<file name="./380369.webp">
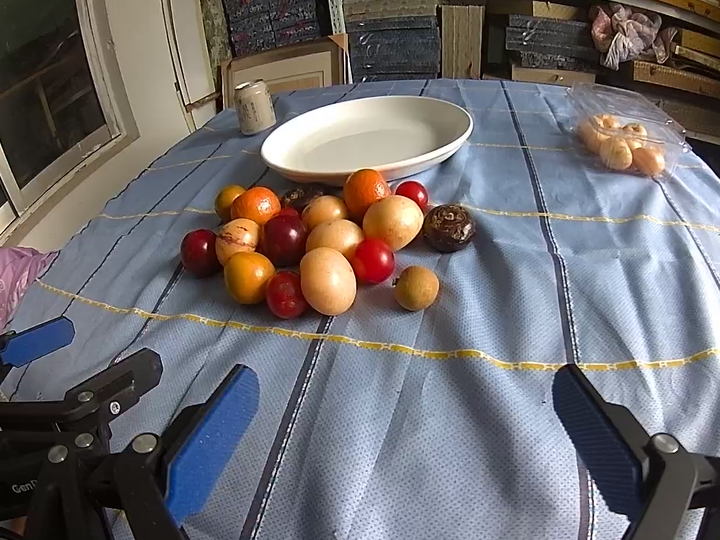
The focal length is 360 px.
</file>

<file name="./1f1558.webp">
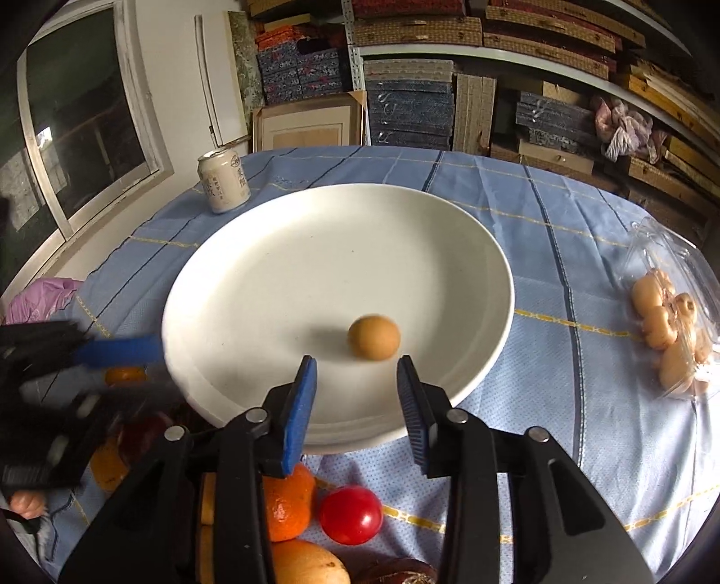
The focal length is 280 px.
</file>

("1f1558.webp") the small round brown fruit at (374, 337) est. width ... 3.1 cm
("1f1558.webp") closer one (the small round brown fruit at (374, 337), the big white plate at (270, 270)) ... the small round brown fruit
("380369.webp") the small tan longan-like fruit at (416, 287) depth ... 22.7 cm
